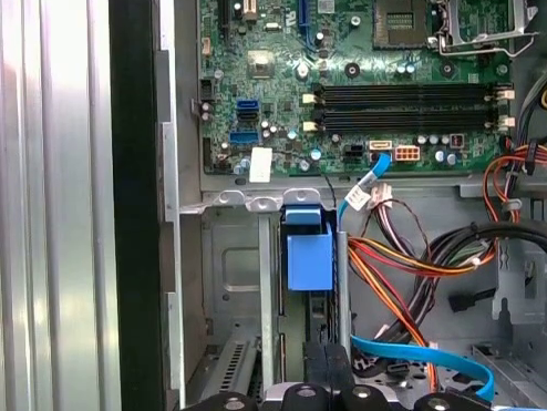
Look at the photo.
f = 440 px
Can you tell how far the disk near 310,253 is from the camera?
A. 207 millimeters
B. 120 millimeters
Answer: A
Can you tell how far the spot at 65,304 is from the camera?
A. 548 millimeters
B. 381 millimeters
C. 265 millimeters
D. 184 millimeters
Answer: B
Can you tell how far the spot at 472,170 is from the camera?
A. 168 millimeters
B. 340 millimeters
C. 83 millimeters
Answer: B
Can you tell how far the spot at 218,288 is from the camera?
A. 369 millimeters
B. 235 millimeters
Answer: A
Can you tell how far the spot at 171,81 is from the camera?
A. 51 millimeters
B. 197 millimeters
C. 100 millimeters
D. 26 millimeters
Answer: B
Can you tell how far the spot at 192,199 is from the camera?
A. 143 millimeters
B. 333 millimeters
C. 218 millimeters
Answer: B
